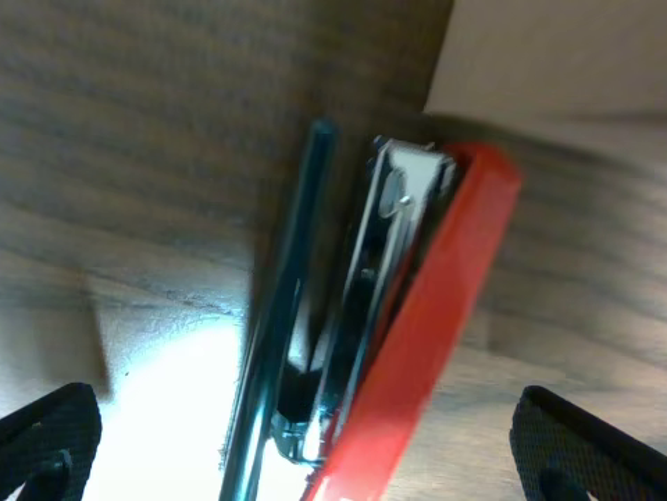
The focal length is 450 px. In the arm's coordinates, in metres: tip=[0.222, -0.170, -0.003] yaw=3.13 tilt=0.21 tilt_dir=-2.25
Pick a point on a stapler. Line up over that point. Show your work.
Stapler: pixel (336, 412)
Where the gripper would land: (297, 411)
Error right in the picture ~ 0.007 m
Error up in the picture ~ 0.003 m
Picture right, in the arm's axes = (cos(yaw), sin(yaw)) = (cos(3.13), sin(3.13)) = (-1.000, 0.012)
Picture up, in the arm's axes = (-sin(yaw), cos(yaw)) = (-0.012, -1.000)
Move = error right * picture right + error up * picture up = 0.007 * (-1.000, 0.012) + 0.003 * (-0.012, -1.000) = (-0.007, -0.003) m
Goal = tip + move = (0.222, -0.170) + (-0.007, -0.003) = (0.215, -0.173) m
Length of the move = sqrt((-0.007)**2 + (-0.003)**2) = 0.008 m
Lined up before moving (within 0.02 m)? 0.008 < 0.02, so yes
